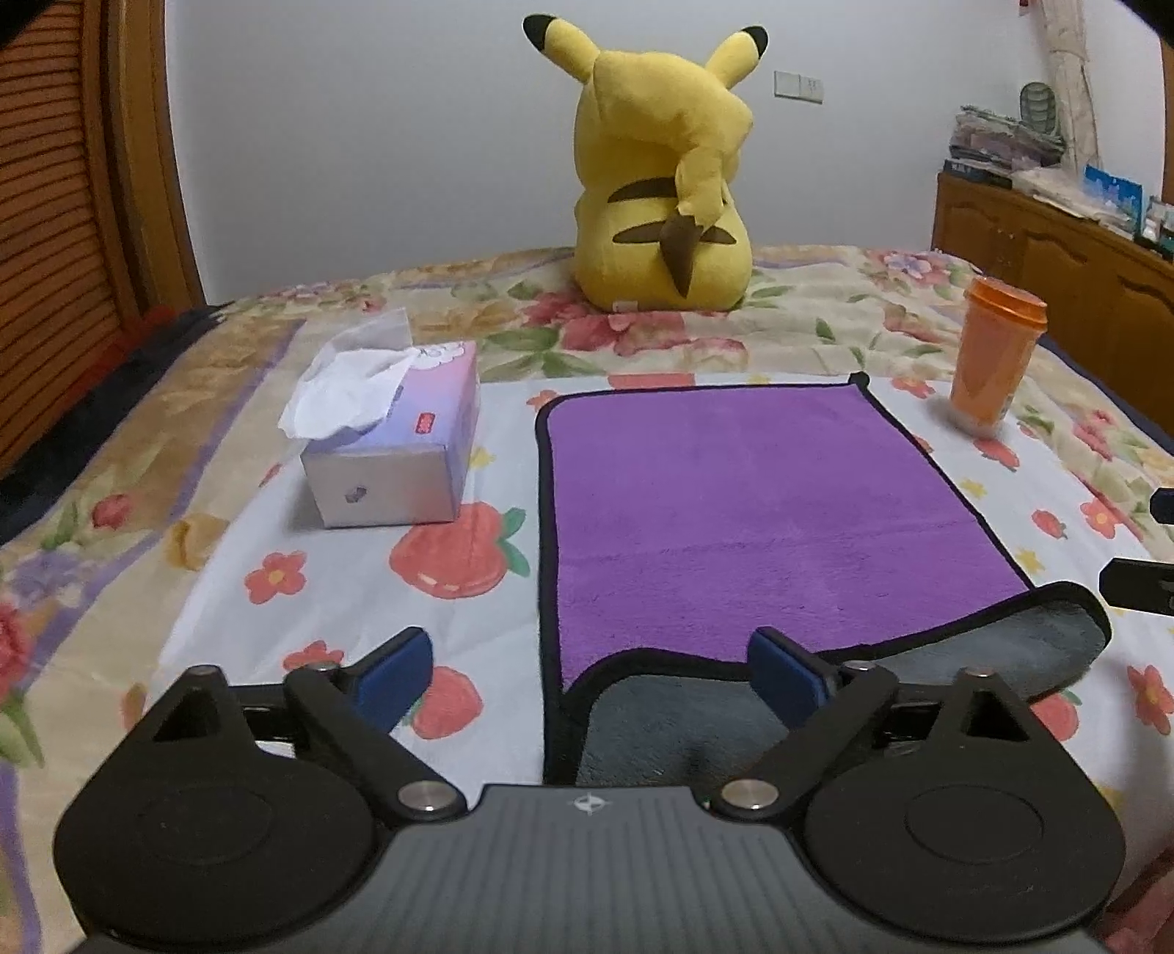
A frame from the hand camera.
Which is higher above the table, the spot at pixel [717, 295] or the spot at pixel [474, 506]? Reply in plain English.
The one that's higher is the spot at pixel [717, 295].
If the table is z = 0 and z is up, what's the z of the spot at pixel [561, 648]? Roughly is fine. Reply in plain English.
Relative to the table, the height of the spot at pixel [561, 648] is 0 cm.
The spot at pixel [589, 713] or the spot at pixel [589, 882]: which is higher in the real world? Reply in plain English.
Of the spot at pixel [589, 713] and the spot at pixel [589, 882], the spot at pixel [589, 882] is higher.
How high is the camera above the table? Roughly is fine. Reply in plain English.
The camera is 20 cm above the table.
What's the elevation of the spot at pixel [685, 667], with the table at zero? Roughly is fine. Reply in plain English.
Relative to the table, the height of the spot at pixel [685, 667] is 3 cm.
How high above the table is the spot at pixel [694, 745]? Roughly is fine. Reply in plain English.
Measured up from the table, the spot at pixel [694, 745] is at 2 cm.
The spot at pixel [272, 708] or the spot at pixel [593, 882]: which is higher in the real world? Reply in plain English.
Of the spot at pixel [272, 708] and the spot at pixel [593, 882], the spot at pixel [593, 882] is higher.
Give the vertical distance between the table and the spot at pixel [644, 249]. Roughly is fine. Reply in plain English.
The spot at pixel [644, 249] is 8 cm above the table.
